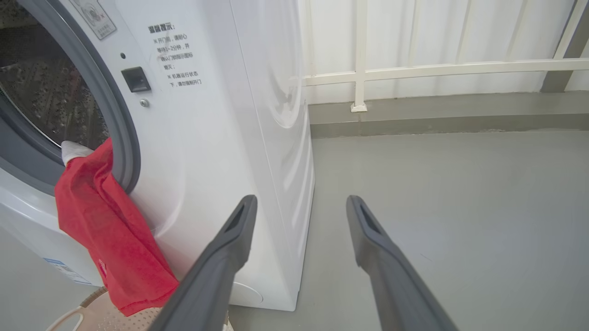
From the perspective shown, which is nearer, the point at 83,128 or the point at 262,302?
the point at 262,302

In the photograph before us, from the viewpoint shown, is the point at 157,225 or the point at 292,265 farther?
the point at 292,265

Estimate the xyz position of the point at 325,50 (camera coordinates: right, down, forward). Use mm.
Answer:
(127, -465, 892)

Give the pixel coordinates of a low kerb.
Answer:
[438, 111]

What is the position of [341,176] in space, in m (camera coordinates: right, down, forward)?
(0.164, 0.036, 0.768)

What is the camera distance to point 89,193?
286 millimetres

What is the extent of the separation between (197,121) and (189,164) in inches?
2.16

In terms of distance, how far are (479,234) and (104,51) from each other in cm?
73.6

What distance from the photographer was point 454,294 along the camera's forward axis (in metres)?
0.42

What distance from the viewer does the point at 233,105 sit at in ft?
0.63

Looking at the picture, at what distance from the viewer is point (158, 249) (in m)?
0.33

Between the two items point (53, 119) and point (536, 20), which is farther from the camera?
point (536, 20)

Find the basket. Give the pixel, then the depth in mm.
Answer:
[92,312], 355 mm

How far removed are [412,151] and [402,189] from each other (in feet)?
0.78

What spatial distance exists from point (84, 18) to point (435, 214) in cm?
72.9

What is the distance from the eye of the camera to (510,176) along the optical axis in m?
0.66

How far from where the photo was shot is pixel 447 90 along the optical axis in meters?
0.99

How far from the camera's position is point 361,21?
2.560 ft

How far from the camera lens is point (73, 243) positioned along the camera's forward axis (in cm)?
38.9
